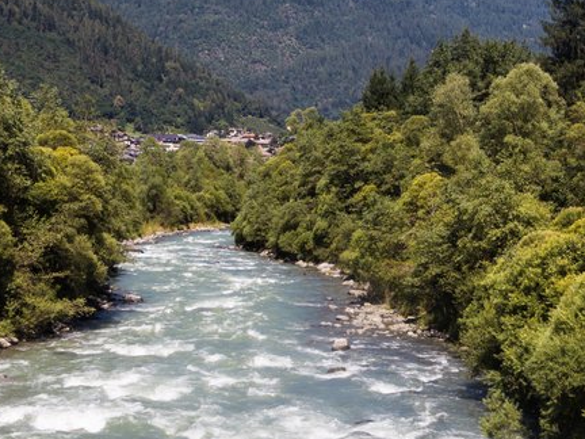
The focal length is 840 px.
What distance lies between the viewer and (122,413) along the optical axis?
3629cm

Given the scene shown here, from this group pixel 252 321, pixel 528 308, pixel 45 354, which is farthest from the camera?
pixel 252 321

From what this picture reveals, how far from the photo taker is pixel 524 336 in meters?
31.8

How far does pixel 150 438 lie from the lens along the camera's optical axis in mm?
33254

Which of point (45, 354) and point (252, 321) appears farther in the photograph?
point (252, 321)

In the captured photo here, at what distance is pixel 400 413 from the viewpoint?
36.8 m

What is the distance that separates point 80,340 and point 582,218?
99.1 ft

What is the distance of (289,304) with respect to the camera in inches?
2602

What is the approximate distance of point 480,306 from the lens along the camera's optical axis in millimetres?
43014

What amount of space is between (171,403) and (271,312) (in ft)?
79.4

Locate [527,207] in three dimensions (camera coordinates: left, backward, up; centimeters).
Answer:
(-1370, -4827, 68)

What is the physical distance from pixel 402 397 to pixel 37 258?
86.4ft

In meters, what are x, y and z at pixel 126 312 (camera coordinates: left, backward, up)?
(12.11, -62.41, -6.78)

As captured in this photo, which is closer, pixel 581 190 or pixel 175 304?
pixel 581 190

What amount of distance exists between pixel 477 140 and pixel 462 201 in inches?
1140

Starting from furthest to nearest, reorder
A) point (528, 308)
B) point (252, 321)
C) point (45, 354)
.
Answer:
point (252, 321) > point (45, 354) > point (528, 308)

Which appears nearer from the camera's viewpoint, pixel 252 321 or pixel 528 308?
pixel 528 308

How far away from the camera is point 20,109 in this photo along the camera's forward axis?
65515mm

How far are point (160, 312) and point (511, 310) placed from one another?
3185 cm

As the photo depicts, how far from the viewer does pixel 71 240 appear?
57.4 m

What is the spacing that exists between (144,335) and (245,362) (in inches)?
393

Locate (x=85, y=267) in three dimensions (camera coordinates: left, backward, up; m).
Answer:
(14.44, -59.69, -3.34)

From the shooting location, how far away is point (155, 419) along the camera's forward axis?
1403 inches
